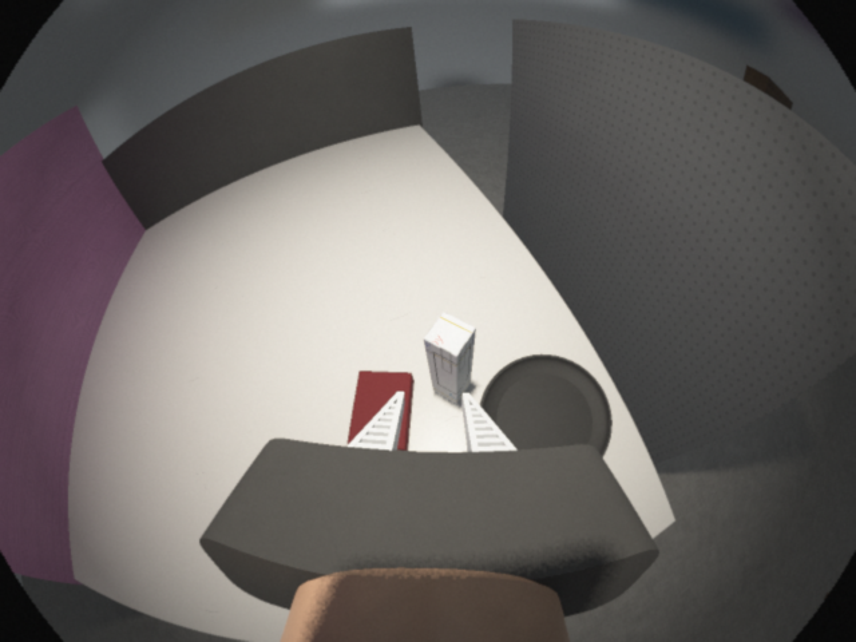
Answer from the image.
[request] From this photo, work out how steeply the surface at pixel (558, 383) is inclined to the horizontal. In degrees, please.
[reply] About 1 deg
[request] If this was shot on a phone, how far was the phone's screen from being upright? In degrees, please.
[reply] About 55 deg
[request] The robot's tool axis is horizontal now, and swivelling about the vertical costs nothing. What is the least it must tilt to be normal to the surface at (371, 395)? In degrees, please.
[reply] About 90 deg
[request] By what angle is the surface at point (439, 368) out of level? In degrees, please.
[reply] About 90 deg
